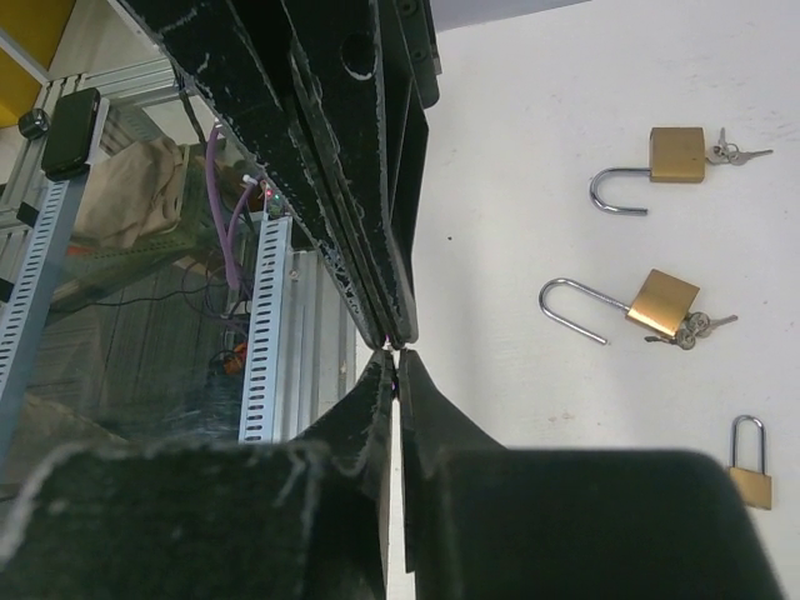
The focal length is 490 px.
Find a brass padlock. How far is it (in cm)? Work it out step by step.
Pixel: (754, 484)
Opposite edges: (743, 415), (754, 507)
Size in pixels = √((754 − 743)² + (507 − 415)²) = 93 px
True size ≈ 7.4 cm
Distance = focal length × true size / size in pixels = 490 × 7.4 / 93 = 39.0 cm
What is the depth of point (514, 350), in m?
0.481
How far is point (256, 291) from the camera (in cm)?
58.2
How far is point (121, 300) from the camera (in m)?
0.949
